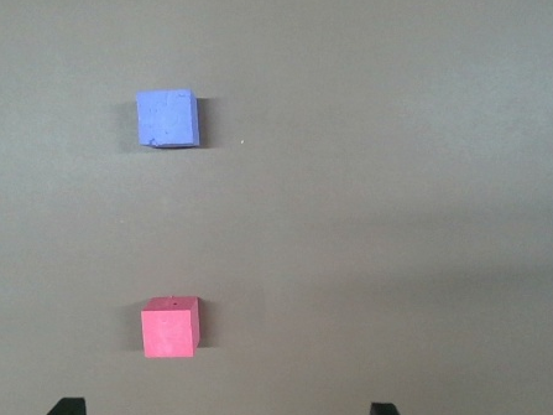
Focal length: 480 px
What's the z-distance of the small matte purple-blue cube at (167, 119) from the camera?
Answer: 0.540 m
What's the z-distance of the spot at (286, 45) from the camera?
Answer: 0.597 m
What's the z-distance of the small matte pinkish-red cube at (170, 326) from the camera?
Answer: 0.560 m
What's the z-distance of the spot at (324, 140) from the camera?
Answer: 0.608 m
